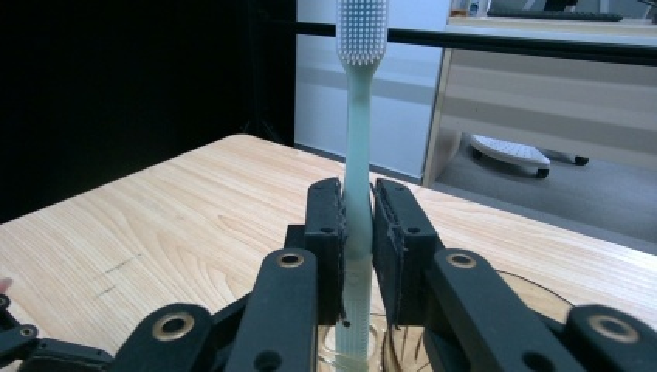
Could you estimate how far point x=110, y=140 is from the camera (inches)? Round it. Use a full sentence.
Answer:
From where the picture was taken, point x=110, y=140 is about 49 in away.
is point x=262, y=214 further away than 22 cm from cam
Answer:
Yes.
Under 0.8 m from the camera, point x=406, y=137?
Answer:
No.
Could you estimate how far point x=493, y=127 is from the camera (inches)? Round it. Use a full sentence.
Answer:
The distance between the lens and point x=493, y=127 is 54 in.
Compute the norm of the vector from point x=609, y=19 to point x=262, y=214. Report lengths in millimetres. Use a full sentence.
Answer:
The 3D distance between point x=609, y=19 and point x=262, y=214 comes to 1574 mm.
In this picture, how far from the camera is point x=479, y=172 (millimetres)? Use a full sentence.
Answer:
The camera sees point x=479, y=172 at a depth of 1847 mm.
